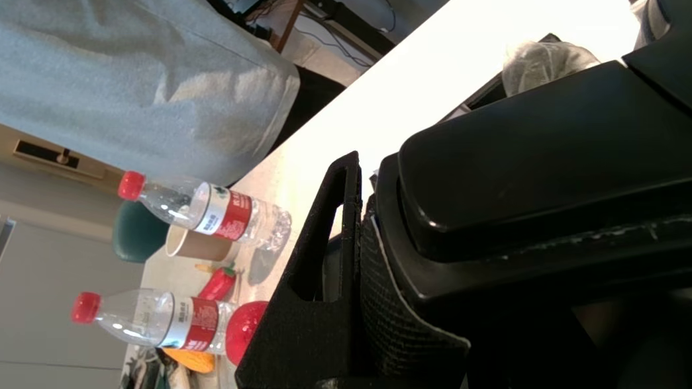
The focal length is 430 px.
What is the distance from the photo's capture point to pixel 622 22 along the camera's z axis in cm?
31.8

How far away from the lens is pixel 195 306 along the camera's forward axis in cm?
52.7

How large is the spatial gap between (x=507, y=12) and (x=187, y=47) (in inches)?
20.60

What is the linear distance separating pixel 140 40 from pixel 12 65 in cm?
17.2

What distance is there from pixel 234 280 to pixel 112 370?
1479 millimetres

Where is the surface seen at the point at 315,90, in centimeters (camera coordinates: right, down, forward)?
(-6.1, -20.8, 85.7)

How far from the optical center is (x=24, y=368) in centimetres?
160.4

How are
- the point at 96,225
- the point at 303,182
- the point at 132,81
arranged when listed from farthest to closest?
the point at 96,225, the point at 132,81, the point at 303,182

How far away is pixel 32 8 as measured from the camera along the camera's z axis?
1.913ft

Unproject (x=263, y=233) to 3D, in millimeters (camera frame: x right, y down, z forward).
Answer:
(-110, 53, 575)

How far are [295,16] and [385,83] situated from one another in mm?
652

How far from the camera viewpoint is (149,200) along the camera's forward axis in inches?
20.13

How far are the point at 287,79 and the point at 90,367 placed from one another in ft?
5.163

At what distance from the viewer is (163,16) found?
0.685 m

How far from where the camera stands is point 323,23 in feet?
4.643

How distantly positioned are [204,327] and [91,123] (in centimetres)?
42.1

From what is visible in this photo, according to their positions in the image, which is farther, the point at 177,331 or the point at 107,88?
the point at 107,88

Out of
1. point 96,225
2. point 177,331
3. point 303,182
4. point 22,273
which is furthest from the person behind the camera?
point 96,225

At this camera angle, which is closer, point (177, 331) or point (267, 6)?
point (177, 331)

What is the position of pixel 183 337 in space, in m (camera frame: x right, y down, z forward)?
(-0.191, 0.169, 0.510)

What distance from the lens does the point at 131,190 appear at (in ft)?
1.635

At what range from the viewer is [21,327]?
165.1 centimetres
